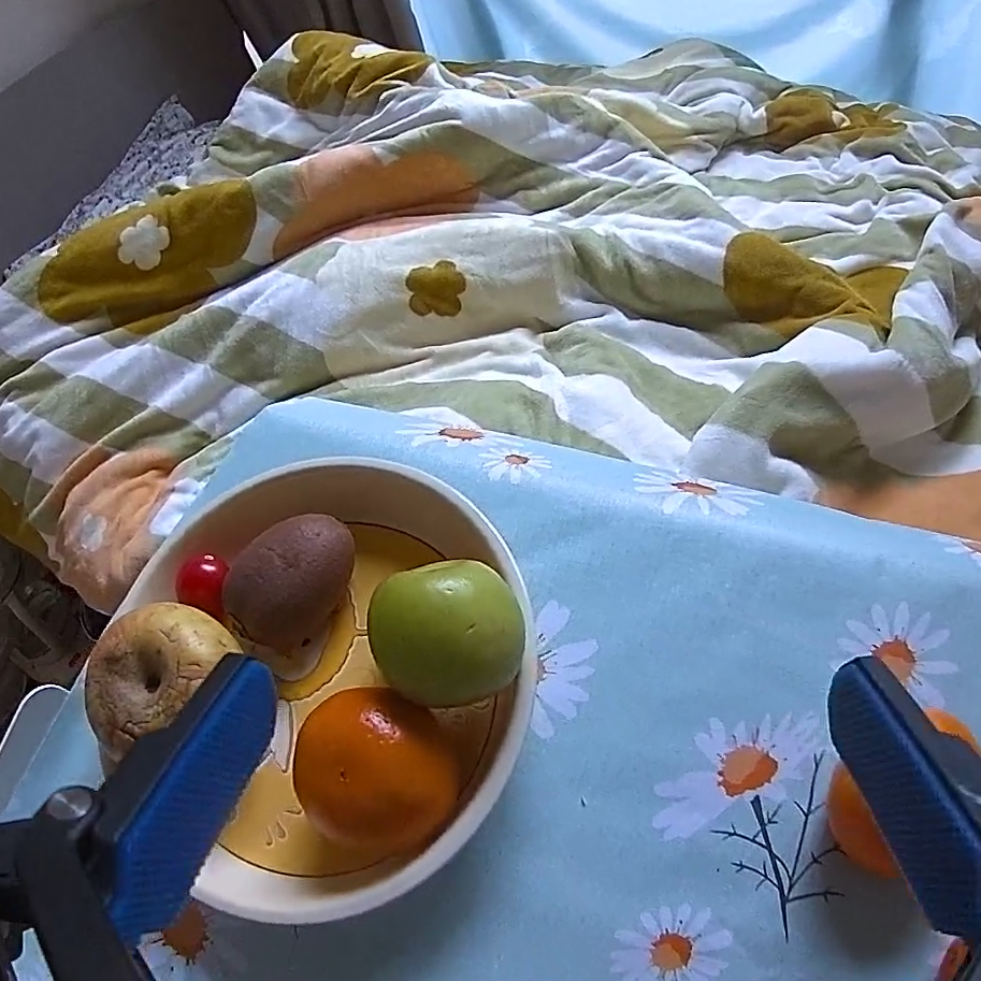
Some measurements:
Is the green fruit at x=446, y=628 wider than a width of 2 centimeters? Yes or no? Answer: yes
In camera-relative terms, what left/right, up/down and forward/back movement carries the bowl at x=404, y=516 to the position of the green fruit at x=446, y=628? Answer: right by 3.2 centimeters, then down by 2.9 centimeters, then back by 9.1 centimeters
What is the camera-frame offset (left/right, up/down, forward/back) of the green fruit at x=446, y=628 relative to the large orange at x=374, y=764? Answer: right by 2.3 centimeters, then up by 4.3 centimeters, then forward by 1.0 centimeters
